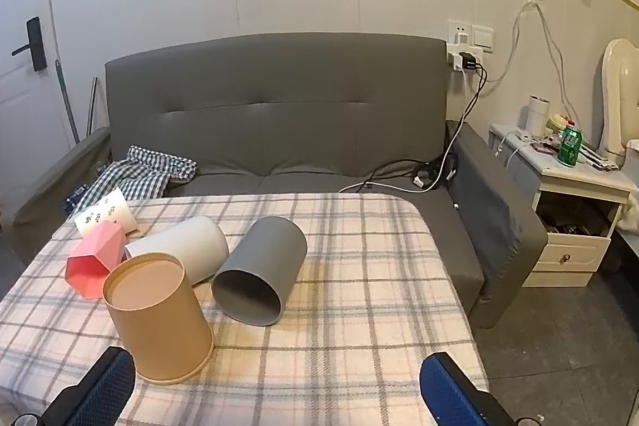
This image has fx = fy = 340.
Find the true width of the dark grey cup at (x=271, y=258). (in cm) 6.6 cm.
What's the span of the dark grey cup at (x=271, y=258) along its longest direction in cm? 11.5 cm.
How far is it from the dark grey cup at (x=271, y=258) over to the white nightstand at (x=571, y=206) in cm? 124.4 cm.
